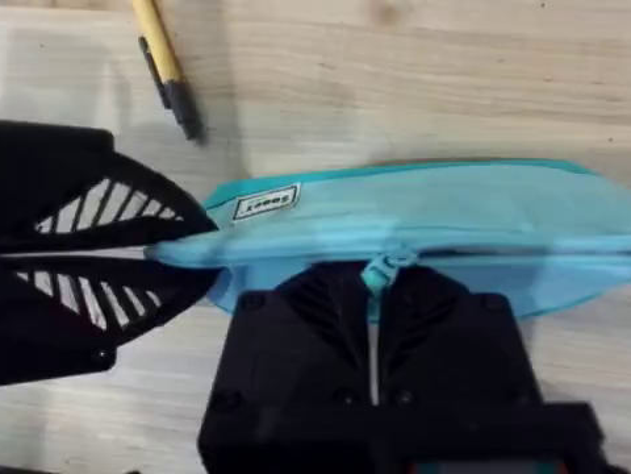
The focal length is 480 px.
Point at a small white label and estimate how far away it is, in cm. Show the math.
Location: (254, 204)
Opposite edges: (234, 210), (298, 192)
Span in the image = √((298 - 234)² + (210 - 192)²) = 66 px
Real span ≈ 3.3 cm
Depth = focal length × real span / span in the image = 480 × 3.3 / 66 = 24.0 cm
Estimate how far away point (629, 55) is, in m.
0.257
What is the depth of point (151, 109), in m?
0.282
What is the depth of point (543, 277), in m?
0.196
